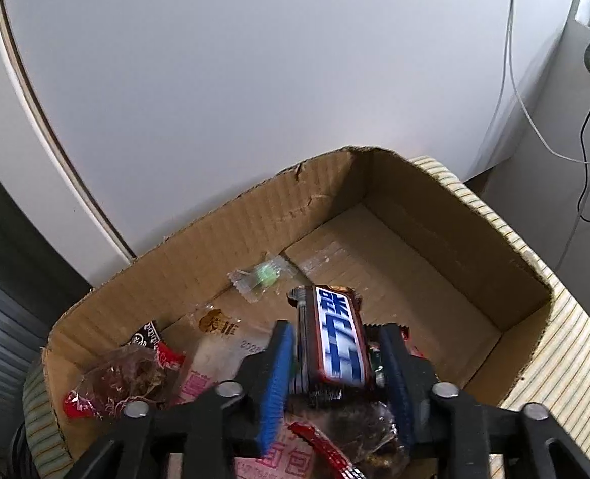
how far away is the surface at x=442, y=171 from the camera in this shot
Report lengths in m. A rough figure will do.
Its depth is about 0.27 meters.
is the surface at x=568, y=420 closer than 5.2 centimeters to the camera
no
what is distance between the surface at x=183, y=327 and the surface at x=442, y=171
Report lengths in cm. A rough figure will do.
approx 26 centimeters
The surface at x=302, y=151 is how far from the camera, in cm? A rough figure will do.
24 centimeters from the camera.
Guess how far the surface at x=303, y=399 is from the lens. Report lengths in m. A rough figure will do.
Depth: 0.11 meters.
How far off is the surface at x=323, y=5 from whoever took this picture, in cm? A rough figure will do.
Estimated at 15 centimeters.
